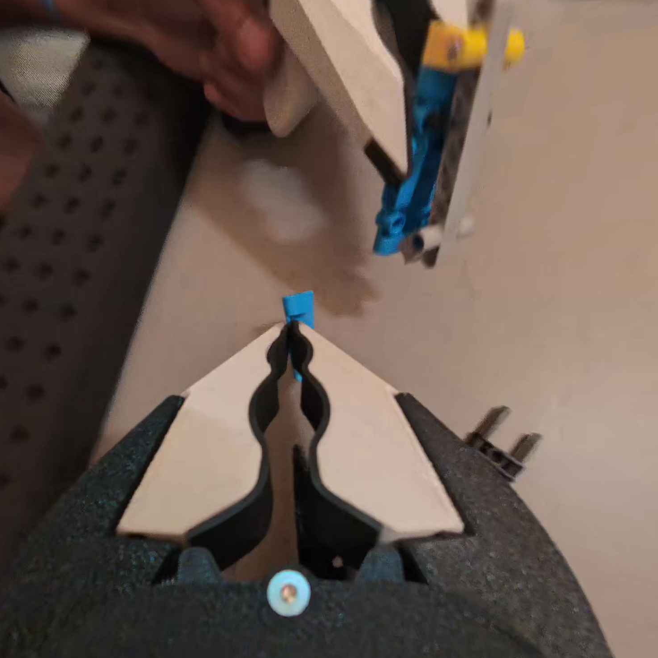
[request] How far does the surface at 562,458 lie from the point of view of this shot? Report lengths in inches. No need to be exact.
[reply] 6 inches.
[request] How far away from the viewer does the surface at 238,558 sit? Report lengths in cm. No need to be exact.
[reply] 7 centimeters from the camera.
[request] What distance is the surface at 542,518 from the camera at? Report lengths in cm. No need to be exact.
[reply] I'd estimate 15 centimeters.
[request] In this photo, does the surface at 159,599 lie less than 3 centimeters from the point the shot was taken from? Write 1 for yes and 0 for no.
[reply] 0
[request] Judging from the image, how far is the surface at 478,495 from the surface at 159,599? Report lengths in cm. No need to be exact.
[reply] I get 6 centimeters.
